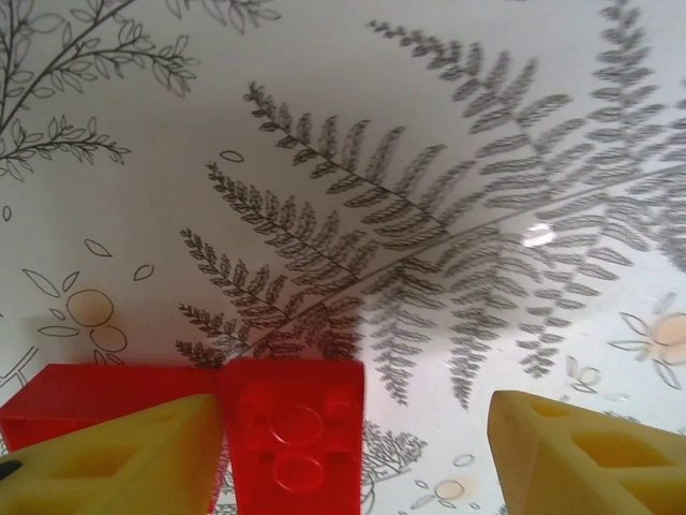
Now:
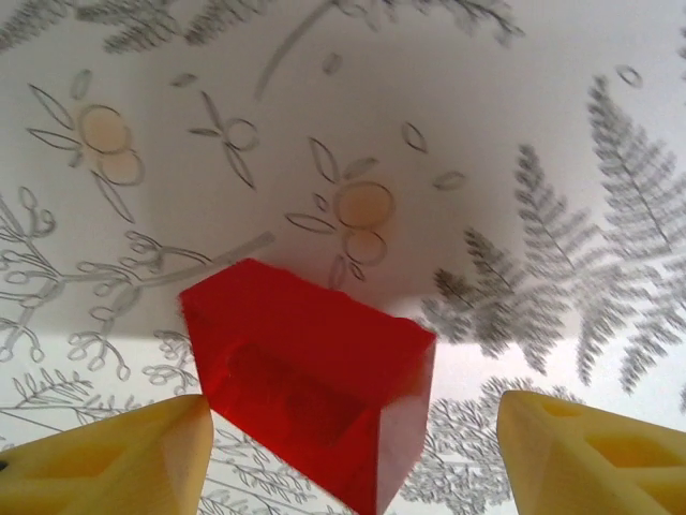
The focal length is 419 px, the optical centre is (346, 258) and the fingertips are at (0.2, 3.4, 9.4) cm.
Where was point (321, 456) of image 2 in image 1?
out of view
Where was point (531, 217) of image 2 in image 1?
[223, 282]
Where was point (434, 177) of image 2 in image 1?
[129, 273]
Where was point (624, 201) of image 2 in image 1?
[290, 249]
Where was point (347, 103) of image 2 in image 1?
[34, 237]
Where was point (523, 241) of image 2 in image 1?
[230, 303]
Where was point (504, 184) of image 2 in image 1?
[186, 263]
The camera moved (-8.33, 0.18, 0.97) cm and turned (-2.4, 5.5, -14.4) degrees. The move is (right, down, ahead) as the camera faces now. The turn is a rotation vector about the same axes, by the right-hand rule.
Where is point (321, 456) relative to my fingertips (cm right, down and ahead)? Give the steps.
In image 1: out of view, so can't triangulate
Depth by eye ≈ 8.4 cm
Right of the camera = (x - centre x) · depth / focal length = (321 - 346) · 8.4 / 419 = -0.5 cm
Down from the camera = (y - centre y) · depth / focal length = (456 - 258) · 8.4 / 419 = 4.0 cm
From the fingertips = (right, down, depth) - fingertips = (-0.5, 4.0, 8.4) - (0.2, 3.4, 9.4) = (-0.7, 0.6, -1.0) cm
Between the fingers? yes
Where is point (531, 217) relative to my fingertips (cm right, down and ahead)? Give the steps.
In image 1: (223, 282)
Lens distortion: small
With the camera's turn undone = (223, 282) rotated by (2.4, -5.5, 14.4) degrees = (178, 228)
Disparity in x = 178 - 531 = -353 px
Pixels from centre = 178 - 346 = -168 px
Depth = (focal length · move right - pixels from centre · move ahead) / disparity = (419 · (-8.33) - (-168) · 0.97) / (-353) = (-3490.27 - (-162.96)) / (-353) = -3327.31 / (-353) = 9.4 cm
Right of the camera = (x - centre x) · depth / focal length = (531 - 346) · 9.4 / 419 = 4.2 cm
Down from the camera = (y - centre y) · depth / focal length = (217 - 258) · 9.4 / 419 = -0.9 cm
From the fingertips = (right, down, depth) - fingertips = (4.2, -0.9, 9.4) - (0.2, 3.4, 9.4) = (4.0, -4.3, 0.0) cm
Between the fingers? no
